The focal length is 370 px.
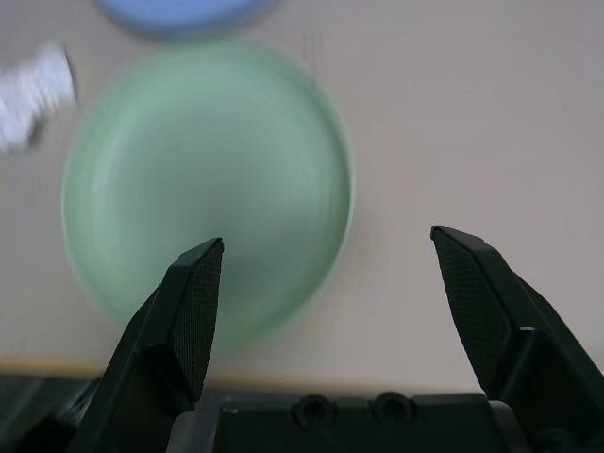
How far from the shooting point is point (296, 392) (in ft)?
0.751

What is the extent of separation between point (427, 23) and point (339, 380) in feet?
0.759

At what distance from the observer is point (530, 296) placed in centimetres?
8.3

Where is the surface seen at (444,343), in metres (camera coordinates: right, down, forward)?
(0.087, 0.069, 0.215)

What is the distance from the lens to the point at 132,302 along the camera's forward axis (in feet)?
0.848

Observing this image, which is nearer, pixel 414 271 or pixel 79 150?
pixel 414 271

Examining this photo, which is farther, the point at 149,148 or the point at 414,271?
the point at 149,148

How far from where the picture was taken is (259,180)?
9.76 inches

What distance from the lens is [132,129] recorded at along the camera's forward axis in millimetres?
272

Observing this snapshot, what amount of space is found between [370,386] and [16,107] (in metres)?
0.339

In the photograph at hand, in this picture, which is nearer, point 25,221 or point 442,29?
point 442,29

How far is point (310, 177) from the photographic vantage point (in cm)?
24.1

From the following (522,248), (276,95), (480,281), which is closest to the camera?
(480,281)

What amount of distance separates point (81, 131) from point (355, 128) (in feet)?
0.678

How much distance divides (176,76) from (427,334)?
243mm

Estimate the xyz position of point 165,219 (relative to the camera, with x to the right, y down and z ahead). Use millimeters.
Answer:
(-92, -4, 259)

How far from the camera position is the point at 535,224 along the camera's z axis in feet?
0.696

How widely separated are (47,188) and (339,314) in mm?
240

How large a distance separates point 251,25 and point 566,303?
0.870ft

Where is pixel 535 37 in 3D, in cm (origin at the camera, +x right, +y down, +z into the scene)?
(14.4, -11.4, 22.2)

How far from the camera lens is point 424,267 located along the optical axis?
0.727 ft

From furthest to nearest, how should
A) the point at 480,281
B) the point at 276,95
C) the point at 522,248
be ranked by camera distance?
the point at 276,95, the point at 522,248, the point at 480,281

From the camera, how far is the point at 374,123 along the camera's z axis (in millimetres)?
236
